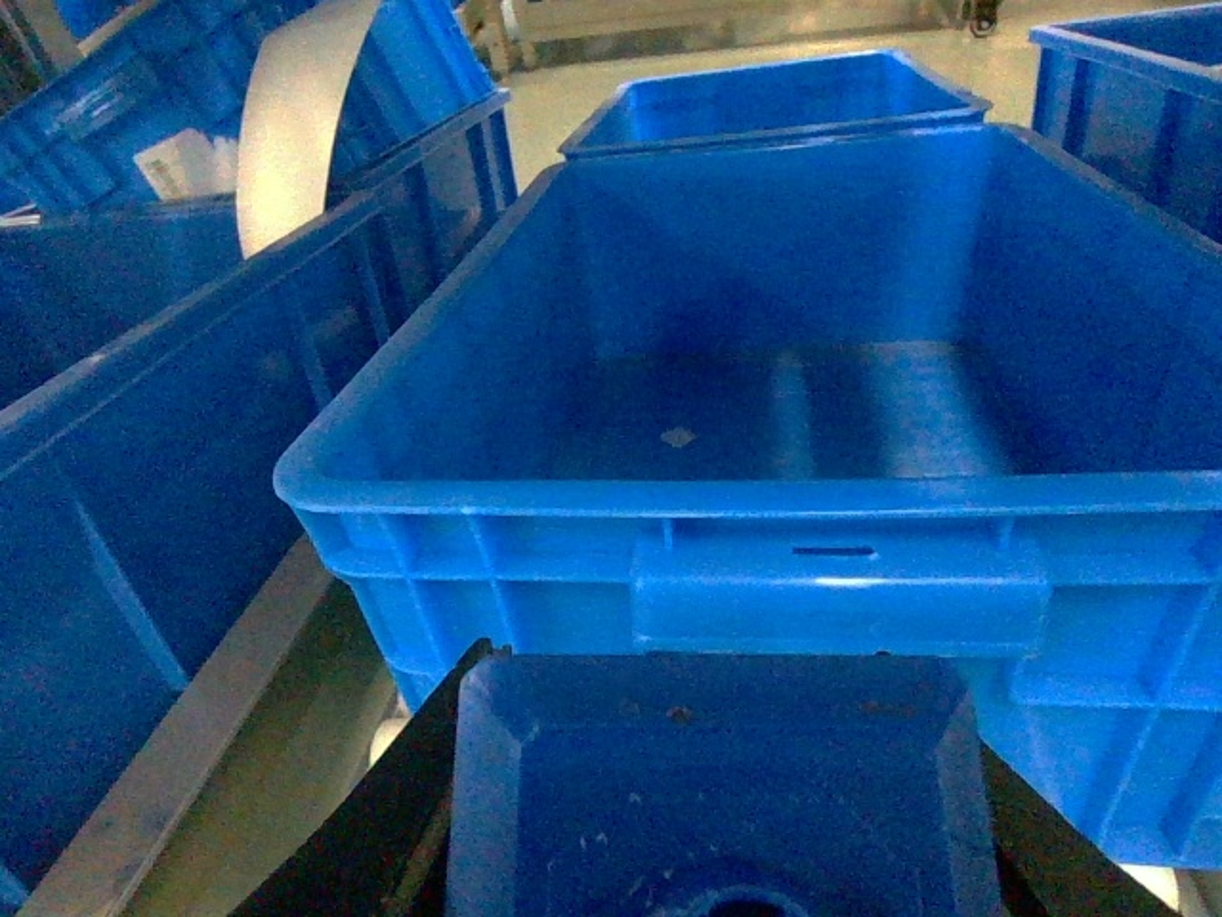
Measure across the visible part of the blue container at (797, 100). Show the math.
True size ≈ 31.5 cm
Opposite edges: (582, 124), (949, 84)
Size in the image = √((949 - 582)² + (124 - 84)²) = 369 px
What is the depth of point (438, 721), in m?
0.076
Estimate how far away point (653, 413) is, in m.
0.553
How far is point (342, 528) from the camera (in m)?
0.223
